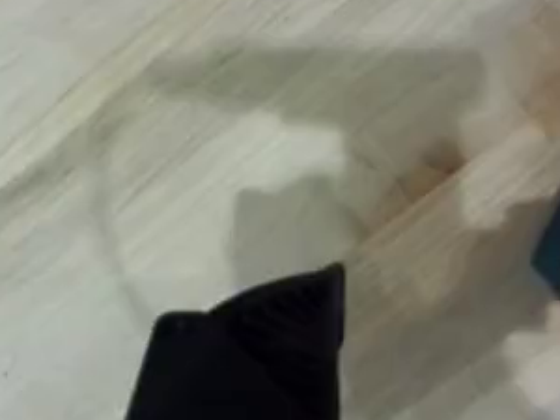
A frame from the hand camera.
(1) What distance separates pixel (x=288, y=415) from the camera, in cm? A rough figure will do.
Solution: 13
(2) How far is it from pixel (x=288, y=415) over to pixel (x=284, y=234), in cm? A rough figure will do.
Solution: 23
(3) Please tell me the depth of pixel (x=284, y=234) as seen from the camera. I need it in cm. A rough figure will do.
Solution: 37
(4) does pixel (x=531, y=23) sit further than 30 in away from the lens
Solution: no
